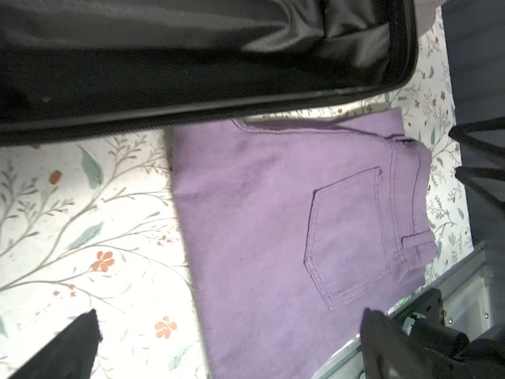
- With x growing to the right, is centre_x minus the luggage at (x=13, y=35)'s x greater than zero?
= yes
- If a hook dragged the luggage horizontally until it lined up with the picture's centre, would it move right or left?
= right
